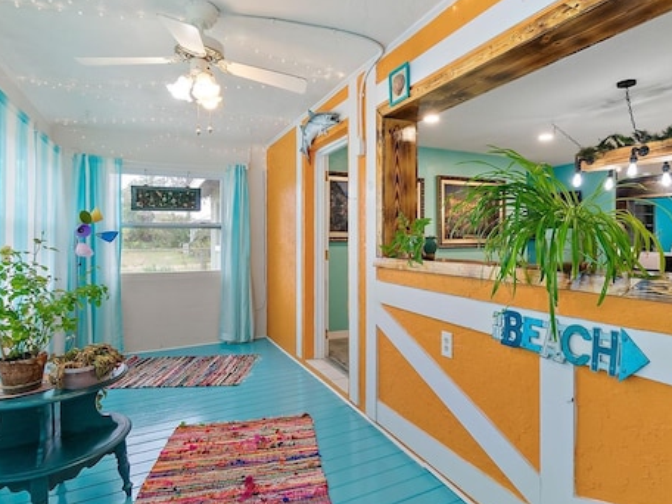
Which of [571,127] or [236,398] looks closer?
[236,398]

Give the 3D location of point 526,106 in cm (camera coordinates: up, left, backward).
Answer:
(124, -164, -334)

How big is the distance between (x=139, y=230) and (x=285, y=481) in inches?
140

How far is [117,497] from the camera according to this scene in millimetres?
2059

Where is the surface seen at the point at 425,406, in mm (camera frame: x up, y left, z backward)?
(-843, -496, -2199)

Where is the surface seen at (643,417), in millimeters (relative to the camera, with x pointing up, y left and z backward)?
(-519, -963, -1200)

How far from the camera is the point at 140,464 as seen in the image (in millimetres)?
2315

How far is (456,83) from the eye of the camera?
1949mm

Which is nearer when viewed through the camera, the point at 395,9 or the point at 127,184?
the point at 395,9

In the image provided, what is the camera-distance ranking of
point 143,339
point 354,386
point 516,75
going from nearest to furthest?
point 516,75, point 354,386, point 143,339

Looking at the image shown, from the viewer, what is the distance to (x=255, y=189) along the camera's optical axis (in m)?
5.15

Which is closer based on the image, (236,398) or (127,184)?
(236,398)

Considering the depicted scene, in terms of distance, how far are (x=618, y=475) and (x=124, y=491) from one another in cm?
215

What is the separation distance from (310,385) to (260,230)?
7.71 ft

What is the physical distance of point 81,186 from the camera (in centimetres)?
437

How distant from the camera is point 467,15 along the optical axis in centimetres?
184

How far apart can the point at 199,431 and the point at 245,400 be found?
538mm

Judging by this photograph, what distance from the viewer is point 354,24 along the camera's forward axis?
2.25m

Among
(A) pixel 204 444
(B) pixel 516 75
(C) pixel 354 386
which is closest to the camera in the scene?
(B) pixel 516 75

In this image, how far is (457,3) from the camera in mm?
1906

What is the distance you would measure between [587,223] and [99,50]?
3.01 metres

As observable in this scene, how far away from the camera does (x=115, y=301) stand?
448 centimetres

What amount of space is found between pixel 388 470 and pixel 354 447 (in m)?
0.31
